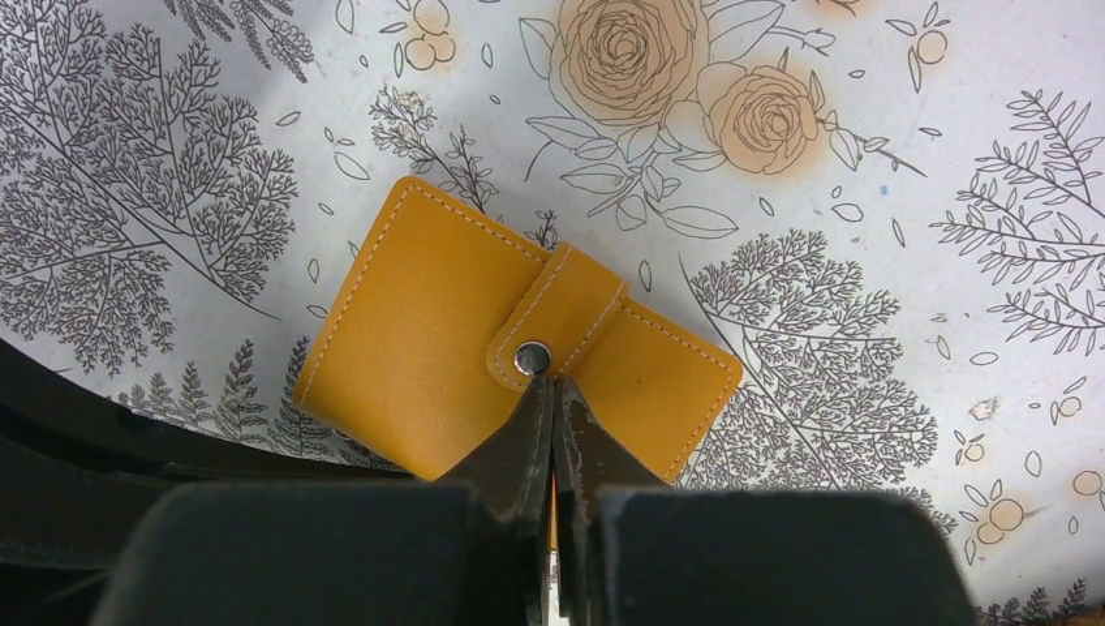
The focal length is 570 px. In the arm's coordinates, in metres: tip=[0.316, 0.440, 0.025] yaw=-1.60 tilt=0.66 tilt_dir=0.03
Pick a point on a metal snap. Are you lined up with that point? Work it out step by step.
Metal snap: at (530, 355)
Going straight down, the gripper lands at: (558, 368)
Gap right in the image ≈ -0.005 m
Gap up in the image ≈ 0.010 m
Image right, in the arm's axes = (cos(yaw), sin(yaw)) = (cos(-1.60), sin(-1.60)) = (-0.029, -1.000)
Image up, in the arm's axes = (-sin(yaw), cos(yaw)) = (1.000, -0.029)
Move = gap right × image right + gap up × image up = -0.005 × (-0.029, -1.000) + 0.010 × (1.000, -0.029) = (0.010, 0.005) m
New position = tip + move = (0.316, 0.440) + (0.010, 0.005) = (0.326, 0.445) m
Distance to move = √(0.010² + 0.005²) = 0.011 m
Lined up (within 0.02 m)? 0.011 < 0.02, so yes
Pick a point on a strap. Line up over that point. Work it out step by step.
Strap: at (577, 294)
Going straight down, the gripper lands at: (558, 368)
Gap right in the image ≈ 0.006 m
Gap up in the image ≈ 0.025 m
Image right, in the arm's axes = (cos(yaw), sin(yaw)) = (cos(-1.60), sin(-1.60)) = (-0.029, -1.000)
Image up, in the arm's axes = (-sin(yaw), cos(yaw)) = (1.000, -0.029)
Move = gap right × image right + gap up × image up = 0.006 × (-0.029, -1.000) + 0.025 × (1.000, -0.029) = (0.025, -0.007) m
New position = tip + move = (0.316, 0.440) + (0.025, -0.007) = (0.341, 0.433) m
Distance to move = √(0.025² + (-0.007)²) = 0.026 m
Lined up to begin with (within 0.02 m)? 0.026 ≥ 0.02, so no
